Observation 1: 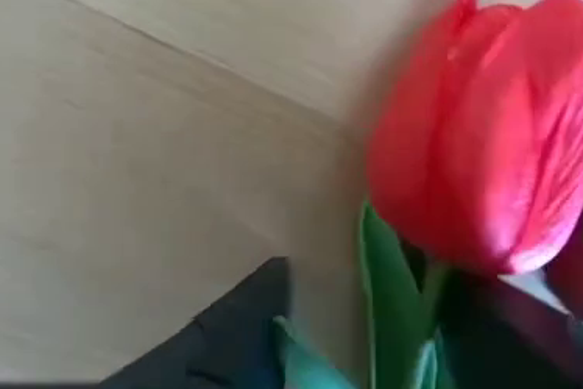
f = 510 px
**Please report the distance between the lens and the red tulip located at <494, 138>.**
7.6cm or so.

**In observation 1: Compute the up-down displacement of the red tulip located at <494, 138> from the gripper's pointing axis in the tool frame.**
You need 3.7cm up.

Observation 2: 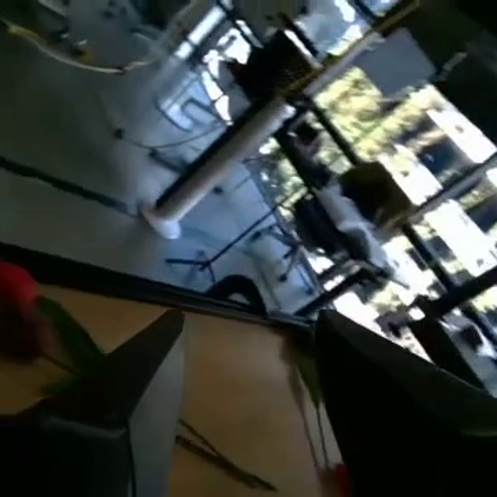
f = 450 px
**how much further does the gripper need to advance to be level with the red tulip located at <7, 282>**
Still 21.7cm.

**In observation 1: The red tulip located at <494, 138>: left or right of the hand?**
Looks like right.

